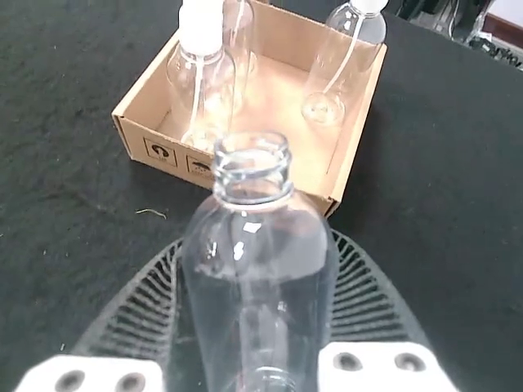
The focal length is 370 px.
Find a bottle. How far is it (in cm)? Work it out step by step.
Location: (260, 255)
Edge pixels: (182, 261), (337, 261)
Size in pixels = 337 - 182 = 155 px
Real size ≈ 4.6 cm
Depth = focal length · real size / size in pixels = 370 · 4.6 / 155 = 11.0 cm
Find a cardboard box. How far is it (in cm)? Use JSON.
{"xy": [324, 153], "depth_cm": 31.1}
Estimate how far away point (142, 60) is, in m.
0.337
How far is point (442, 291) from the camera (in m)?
0.265
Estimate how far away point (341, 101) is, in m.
0.331
